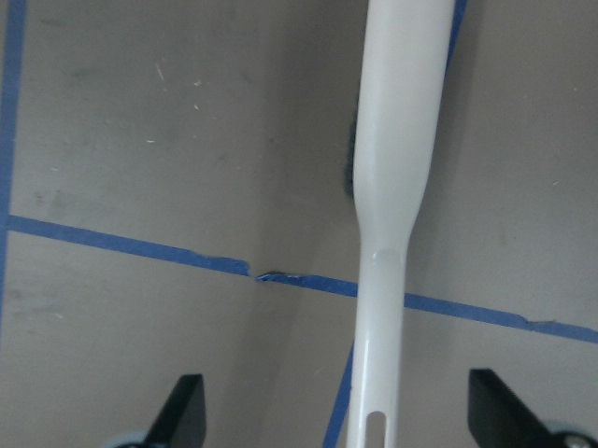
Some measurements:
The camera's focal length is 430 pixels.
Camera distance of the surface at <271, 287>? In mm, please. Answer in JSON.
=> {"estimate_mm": 251}
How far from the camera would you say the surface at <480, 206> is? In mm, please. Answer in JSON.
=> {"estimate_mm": 242}
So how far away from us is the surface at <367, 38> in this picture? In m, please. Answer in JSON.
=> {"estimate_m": 0.180}
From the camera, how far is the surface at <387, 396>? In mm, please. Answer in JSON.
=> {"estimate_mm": 229}
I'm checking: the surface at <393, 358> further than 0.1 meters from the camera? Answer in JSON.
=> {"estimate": true}
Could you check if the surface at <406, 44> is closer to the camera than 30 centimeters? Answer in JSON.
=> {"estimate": true}
